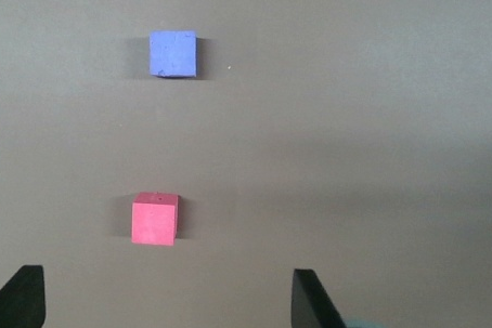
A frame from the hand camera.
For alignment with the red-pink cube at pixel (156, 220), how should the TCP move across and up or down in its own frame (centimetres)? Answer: left 4.5 cm, down 9.5 cm
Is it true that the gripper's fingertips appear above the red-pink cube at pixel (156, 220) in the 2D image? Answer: no
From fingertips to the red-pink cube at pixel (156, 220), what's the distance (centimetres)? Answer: 43.1 cm
